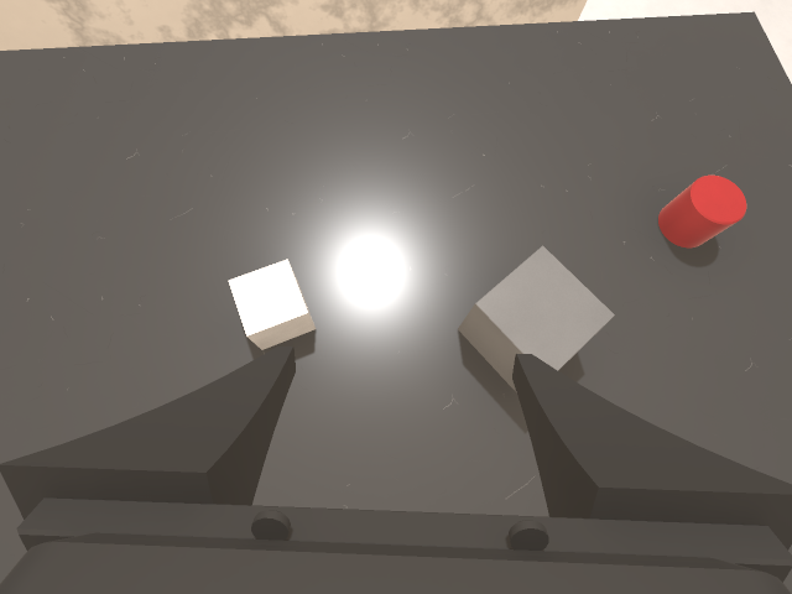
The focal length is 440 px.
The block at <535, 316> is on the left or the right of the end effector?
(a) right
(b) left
a

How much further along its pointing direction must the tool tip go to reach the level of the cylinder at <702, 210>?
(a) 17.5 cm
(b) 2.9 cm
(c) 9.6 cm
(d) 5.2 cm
a

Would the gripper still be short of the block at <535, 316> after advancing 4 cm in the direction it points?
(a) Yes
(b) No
a

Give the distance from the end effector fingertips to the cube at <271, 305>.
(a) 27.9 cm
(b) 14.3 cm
b

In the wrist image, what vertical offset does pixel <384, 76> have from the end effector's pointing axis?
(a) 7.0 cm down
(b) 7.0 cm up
b

